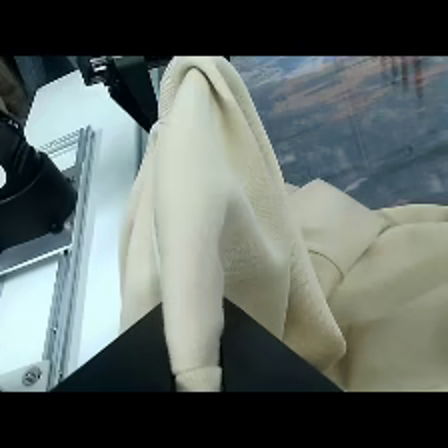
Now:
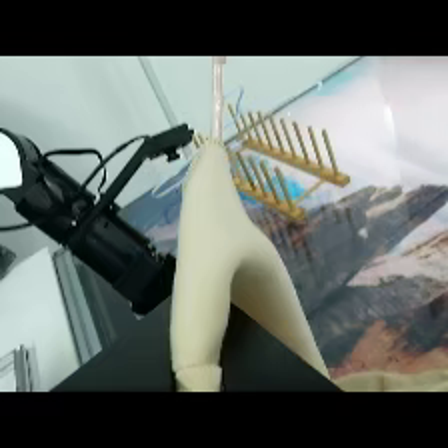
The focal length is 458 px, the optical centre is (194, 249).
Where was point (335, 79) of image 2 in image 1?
out of view
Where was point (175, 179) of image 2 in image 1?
out of view
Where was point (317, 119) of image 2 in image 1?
out of view
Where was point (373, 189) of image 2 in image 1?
out of view
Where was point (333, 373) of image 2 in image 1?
[390, 205]
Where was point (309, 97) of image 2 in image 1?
out of view
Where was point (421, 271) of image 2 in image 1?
out of view
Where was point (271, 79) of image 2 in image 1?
out of view
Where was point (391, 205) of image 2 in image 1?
out of view
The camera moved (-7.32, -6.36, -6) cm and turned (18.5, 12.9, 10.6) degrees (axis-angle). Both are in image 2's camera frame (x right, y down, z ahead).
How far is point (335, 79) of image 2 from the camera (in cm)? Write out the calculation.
In image 1: out of view, so can't triangulate
Depth by eye ≈ 125.6 cm
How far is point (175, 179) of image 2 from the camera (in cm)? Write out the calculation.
In image 1: out of view, so can't triangulate
Depth by eye ≈ 118.5 cm
